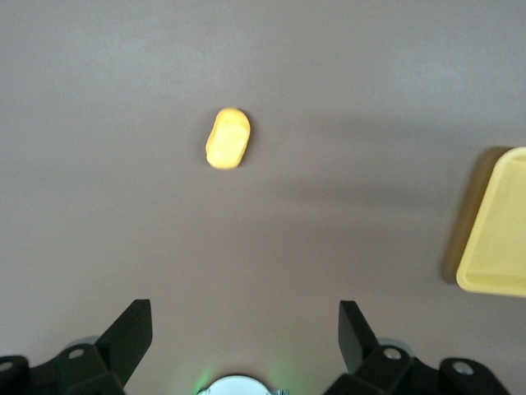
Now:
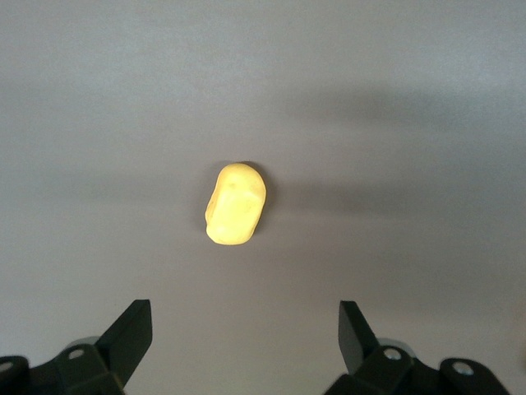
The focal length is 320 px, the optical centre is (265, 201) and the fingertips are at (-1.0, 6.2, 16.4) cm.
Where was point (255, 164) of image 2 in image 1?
[243, 111]
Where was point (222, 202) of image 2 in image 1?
[219, 134]
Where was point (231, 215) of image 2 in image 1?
[225, 142]
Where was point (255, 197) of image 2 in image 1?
[243, 130]
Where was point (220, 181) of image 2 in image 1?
[218, 119]
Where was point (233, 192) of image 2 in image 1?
[227, 125]
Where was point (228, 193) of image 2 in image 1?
[224, 127]
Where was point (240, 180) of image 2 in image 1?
[232, 117]
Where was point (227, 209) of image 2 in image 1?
[222, 138]
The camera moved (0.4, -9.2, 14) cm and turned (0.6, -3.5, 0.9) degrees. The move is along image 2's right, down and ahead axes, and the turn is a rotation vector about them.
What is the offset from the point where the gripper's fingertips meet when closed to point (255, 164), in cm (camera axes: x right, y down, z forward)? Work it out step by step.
In image 1: (243, 111)
Lens distortion: small
Without the rotation = (243, 111) rotated by (-0.6, 3.5, -0.9) degrees = (261, 115)
Shift in y = 115 - 164 = -49 px
Pixels from centre = 115 - 201 = -86 px
Depth = (focal length · move down - pixels from centre · move ahead) / shift = (320 · (-9.2) - (-86) · 14) / (-49) = (-2944 - (-1204)) / (-49) = -1740 / (-49) = 35.5 cm
Right of the camera = (x - centre x) · depth / focal length = (255 - 265) · 35.5 / 320 = -1.1 cm
Down from the camera = (y - centre y) · depth / focal length = (164 - 201) · 35.5 / 320 = -4.1 cm
Offset = (right, down, depth) - fingertips = (-1.1, -4.1, 35.5) - (-1.0, 6.2, 16.4) = (-0.1, -10.3, 19.1) cm
If I closed now, would that point be between the fingertips? no
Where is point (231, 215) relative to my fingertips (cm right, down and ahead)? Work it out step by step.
In image 1: (225, 142)
Lens distortion: small
Without the rotation = (225, 142) rotated by (-0.6, 3.5, -0.9) degrees = (244, 146)
Shift in y = 146 - 215 = -69 px
Pixels from centre = 146 - 201 = -55 px
Depth = (focal length · move down - pixels from centre · move ahead) / shift = (320 · (-9.2) - (-55) · 14) / (-69) = (-2944 - (-770)) / (-69) = -2174 / (-69) = 31.5 cm
Right of the camera = (x - centre x) · depth / focal length = (231 - 265) · 31.5 / 320 = -3.3 cm
Down from the camera = (y - centre y) · depth / focal length = (215 - 201) · 31.5 / 320 = 1.4 cm
Offset = (right, down, depth) - fingertips = (-3.3, 1.4, 31.5) - (-1.0, 6.2, 16.4) = (-2.3, -4.8, 15.1) cm
If I closed now, would that point be between the fingertips? no
